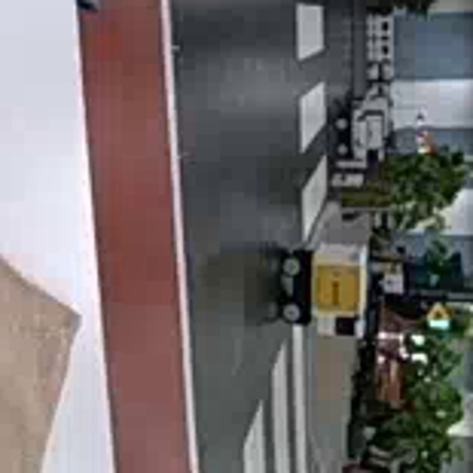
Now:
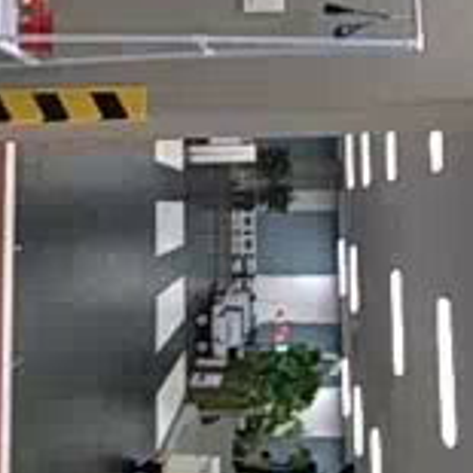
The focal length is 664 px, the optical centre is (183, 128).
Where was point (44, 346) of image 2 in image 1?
[204, 143]
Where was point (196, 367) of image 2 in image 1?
[337, 169]
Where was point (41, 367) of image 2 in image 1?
[203, 163]
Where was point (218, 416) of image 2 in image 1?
[359, 213]
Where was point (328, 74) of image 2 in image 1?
out of view
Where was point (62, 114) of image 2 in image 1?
out of view
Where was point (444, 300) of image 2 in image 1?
out of view
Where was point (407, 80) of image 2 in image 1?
out of view
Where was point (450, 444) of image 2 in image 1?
out of view
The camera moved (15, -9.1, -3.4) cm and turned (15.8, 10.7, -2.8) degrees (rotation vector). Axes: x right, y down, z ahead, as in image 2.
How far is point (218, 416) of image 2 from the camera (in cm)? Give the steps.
Match in image 1: (359, 213)
Lens distortion: small
With the camera's turn undone = (359, 213) rotated by (-15.8, -10.7, 2.8) degrees = (230, 412)
Parallax in x = 230 - 218 = 12 px
Pixels from centre = 230 - 183 = 47 px
Depth = (focal length × move right - pixels from centre × move ahead) / parallax = (664 × 15 - 47 × (-3.4)) / 12 = (9960 - (-159.8)) / 12 = 10119.8 / 12 = 843.3 cm
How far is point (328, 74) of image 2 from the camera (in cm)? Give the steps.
Match in image 1: out of view, so can't triangulate
Depth by eye ≈ 193.0 cm
